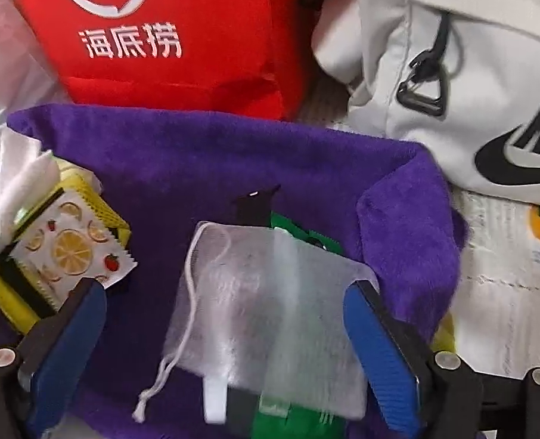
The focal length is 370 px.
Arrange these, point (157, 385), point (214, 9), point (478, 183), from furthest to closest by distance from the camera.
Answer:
point (478, 183) → point (214, 9) → point (157, 385)

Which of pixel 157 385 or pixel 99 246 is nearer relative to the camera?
pixel 157 385

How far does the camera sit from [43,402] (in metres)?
0.061

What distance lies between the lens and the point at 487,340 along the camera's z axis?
0.609 ft

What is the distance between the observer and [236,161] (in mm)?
265

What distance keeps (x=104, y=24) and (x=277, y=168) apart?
170 millimetres

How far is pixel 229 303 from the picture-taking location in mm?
172

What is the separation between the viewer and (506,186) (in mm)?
216

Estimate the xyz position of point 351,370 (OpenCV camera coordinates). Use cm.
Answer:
(4.0, 7.1, 16.1)

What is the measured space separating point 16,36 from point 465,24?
0.381 meters

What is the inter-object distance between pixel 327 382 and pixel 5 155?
9.38 inches

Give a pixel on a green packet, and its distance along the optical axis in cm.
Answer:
(295, 423), 13.9 cm

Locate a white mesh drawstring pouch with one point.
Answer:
(264, 318)

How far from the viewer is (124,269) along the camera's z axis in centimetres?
20.0

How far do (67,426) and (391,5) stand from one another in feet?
1.052

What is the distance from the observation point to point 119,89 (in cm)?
27.9

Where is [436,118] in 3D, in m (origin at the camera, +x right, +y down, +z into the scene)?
(0.104, -0.059, 0.204)

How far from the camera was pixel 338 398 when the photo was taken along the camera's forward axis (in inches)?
5.90

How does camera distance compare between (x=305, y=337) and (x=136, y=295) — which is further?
(x=136, y=295)

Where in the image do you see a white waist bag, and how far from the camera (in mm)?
(516, 68), 162 mm
